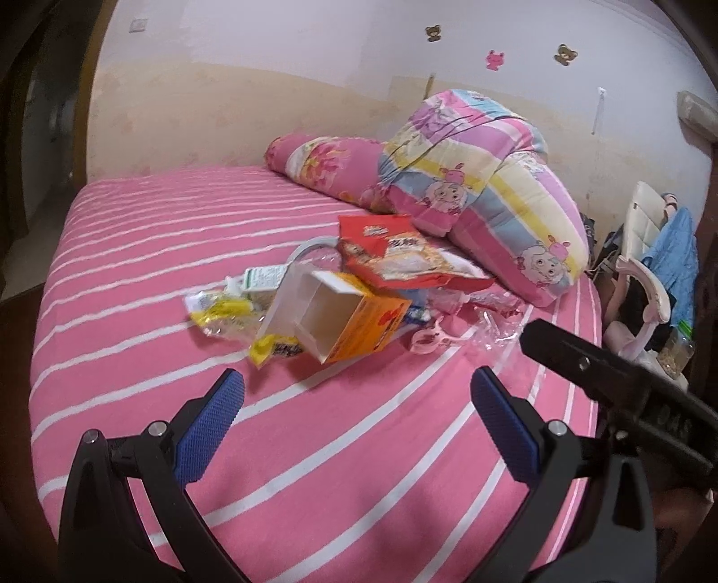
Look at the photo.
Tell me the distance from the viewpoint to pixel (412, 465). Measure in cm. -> About 20.2 cm.
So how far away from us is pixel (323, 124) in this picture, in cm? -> Around 160.6 cm.
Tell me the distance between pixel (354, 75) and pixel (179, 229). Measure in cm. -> Roughly 180.4 cm.
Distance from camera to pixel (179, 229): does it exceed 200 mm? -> Yes
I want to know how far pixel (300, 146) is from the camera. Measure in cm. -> Around 92.6 cm.
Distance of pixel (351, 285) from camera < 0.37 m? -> Yes
